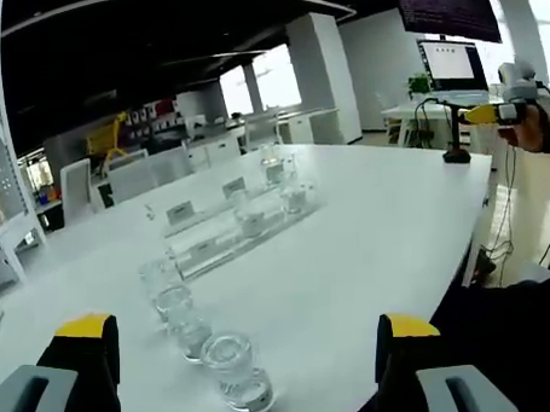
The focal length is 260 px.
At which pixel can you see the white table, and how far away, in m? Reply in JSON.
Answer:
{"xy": [371, 250], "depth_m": 0.385}

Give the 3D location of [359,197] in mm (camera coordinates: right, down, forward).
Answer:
(200, -18, 581)

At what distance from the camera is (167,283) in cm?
30.2

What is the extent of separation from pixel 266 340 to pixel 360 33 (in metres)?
5.736

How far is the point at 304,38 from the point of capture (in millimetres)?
3914

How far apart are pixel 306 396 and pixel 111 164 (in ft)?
7.806

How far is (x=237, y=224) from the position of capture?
0.470 metres

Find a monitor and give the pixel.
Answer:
(450, 63)

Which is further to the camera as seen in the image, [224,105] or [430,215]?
[224,105]

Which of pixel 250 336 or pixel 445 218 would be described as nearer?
pixel 250 336

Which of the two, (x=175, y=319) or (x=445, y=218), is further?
(x=445, y=218)

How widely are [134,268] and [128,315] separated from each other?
0.159 meters

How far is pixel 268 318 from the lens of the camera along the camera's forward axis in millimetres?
302

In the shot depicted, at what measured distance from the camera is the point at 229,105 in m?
5.480

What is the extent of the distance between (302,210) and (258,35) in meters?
5.332

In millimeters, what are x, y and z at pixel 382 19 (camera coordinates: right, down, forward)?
(2259, -3586, 3733)

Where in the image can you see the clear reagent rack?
[239, 221]

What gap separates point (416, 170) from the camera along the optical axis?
2.140 feet

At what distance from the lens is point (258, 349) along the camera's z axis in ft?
0.843

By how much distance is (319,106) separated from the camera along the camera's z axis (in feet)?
14.479
